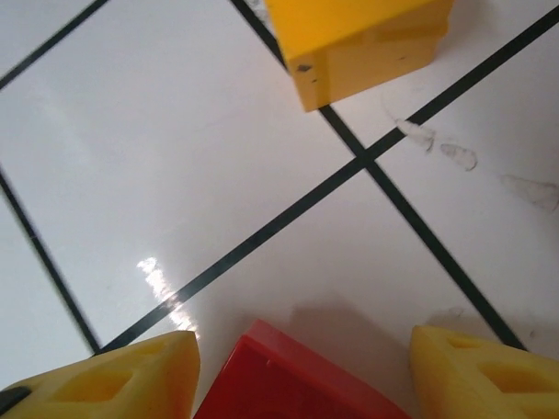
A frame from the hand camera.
**After applying np.flipud to the image, which would appear lower, the red brick at (x=294, y=393) or the yellow brick at (x=363, y=35)?
[A] the red brick
[B] the yellow brick**
B

**Using the usual image convention with the origin at the top-left corner, which has a greater row index: the yellow brick at (x=363, y=35) or the red brick at (x=294, y=393)?
[A] the red brick
[B] the yellow brick**
A

